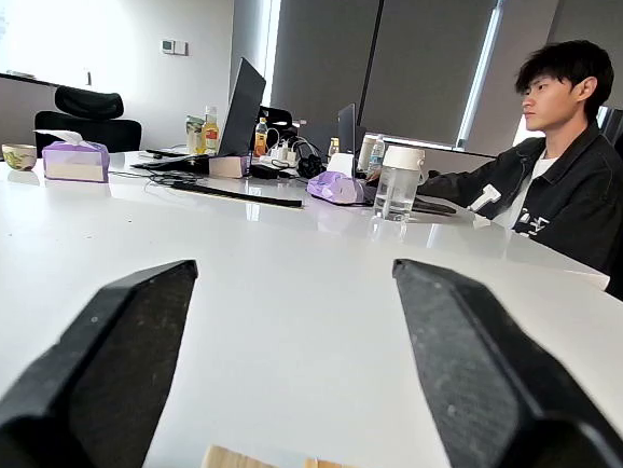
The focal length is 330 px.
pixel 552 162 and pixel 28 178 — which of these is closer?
pixel 28 178

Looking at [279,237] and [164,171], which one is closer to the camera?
[279,237]

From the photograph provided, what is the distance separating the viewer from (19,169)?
0.61m

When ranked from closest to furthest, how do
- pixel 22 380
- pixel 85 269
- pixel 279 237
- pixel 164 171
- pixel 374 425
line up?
pixel 22 380 < pixel 374 425 < pixel 85 269 < pixel 279 237 < pixel 164 171

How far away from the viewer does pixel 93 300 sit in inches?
2.62

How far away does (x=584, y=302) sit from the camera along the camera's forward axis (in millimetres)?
365

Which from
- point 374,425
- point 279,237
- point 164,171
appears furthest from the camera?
point 164,171

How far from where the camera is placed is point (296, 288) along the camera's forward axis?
305mm

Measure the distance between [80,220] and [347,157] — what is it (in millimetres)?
586

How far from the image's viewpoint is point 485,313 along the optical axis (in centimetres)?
6.4

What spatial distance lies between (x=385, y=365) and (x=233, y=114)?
0.78 metres

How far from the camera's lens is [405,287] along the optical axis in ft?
0.30

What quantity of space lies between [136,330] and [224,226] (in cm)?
41.0

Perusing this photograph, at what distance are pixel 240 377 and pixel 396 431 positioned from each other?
0.09m

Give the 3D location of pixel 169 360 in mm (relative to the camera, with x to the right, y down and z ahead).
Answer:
(-36, 32, 81)

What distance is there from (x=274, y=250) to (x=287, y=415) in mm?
246

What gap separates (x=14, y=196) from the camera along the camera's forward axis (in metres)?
0.47

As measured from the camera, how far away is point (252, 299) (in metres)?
0.28

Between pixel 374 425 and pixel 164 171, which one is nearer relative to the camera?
pixel 374 425

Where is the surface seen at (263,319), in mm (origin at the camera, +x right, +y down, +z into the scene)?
(-37, 65, 246)

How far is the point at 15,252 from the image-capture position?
0.30 metres

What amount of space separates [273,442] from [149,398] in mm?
99

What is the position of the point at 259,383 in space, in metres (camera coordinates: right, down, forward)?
(-0.030, 0.085, 0.182)
